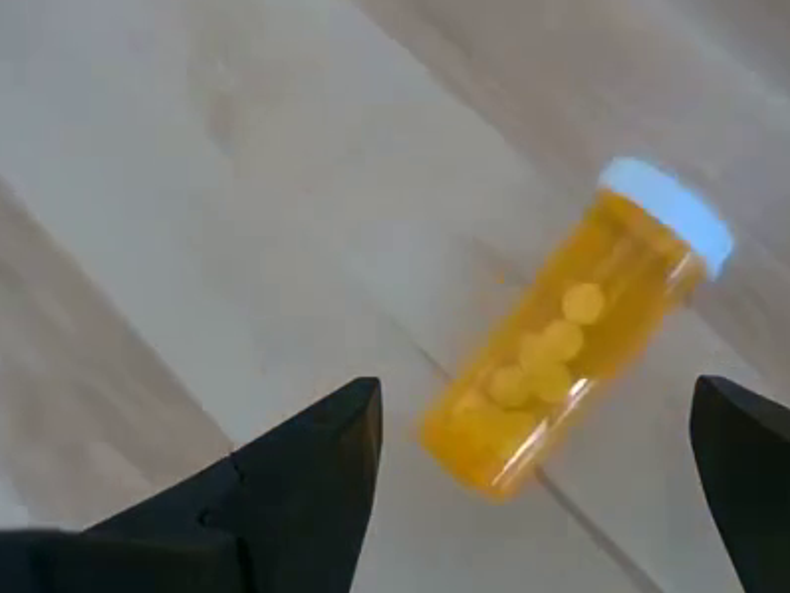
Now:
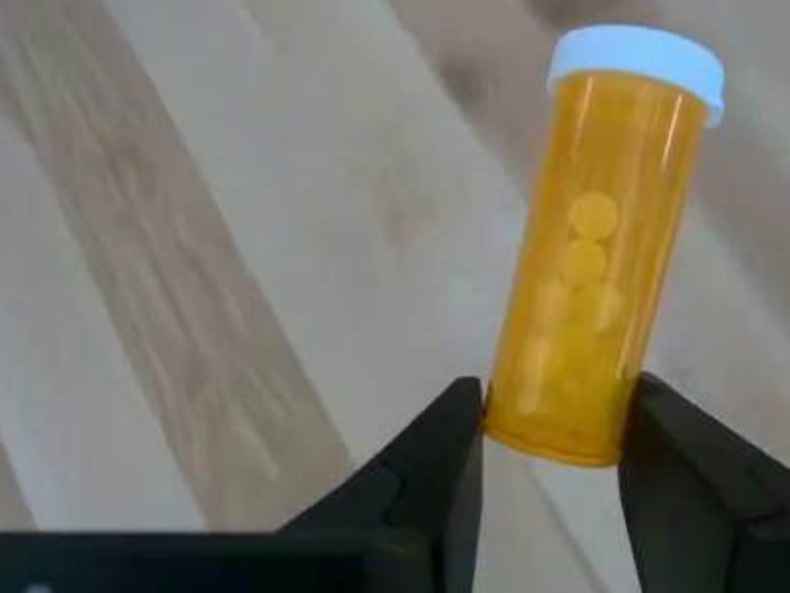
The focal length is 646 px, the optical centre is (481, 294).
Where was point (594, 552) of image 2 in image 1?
[597, 507]
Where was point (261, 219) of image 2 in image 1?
[52, 169]
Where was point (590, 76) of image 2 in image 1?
moved
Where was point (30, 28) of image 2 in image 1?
out of view
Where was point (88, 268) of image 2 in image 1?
out of view
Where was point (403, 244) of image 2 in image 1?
[242, 150]
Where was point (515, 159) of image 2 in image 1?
out of view
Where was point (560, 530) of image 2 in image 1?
[544, 489]
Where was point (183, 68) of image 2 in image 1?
out of view
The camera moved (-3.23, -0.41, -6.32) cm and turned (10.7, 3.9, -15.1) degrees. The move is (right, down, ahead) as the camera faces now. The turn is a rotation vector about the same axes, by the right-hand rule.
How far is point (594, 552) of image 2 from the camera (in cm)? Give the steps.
Match in image 1: (597, 507)
Lens distortion: small
Corrected for the turn = (597, 507) rotated by (-10.7, -3.9, 15.1) degrees = (480, 668)
Disparity in y = 668 − 552 = 116 px
Pixels from centre = 668 − 294 = 374 px
Depth = (focal length × move down − pixels from centre × move ahead) ÷ disparity = (646 × (-0.41) − 374 × (-6.32)) ÷ 116 = (-264.86 − (-2363.68)) ÷ 116 = 2098.82 ÷ 116 = 18.1 cm
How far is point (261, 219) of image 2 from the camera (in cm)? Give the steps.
Match in image 1: (52, 169)
Lens distortion: small
Corrected for the turn = (52, 169) rotated by (-10.7, -3.9, 15.1) degrees = (36, 173)
Disparity in x = 36 − 261 = -225 px
Pixels from centre = 36 − 481 = -445 px
Depth = (focal length × move right − pixels from centre × move ahead) ÷ disparity = (646 × (-3.23) − (-445) × (-6.32)) ÷ (-225) = (-2086.58 − 2812.4) ÷ (-225) = -4898.98 ÷ (-225) = 21.8 cm
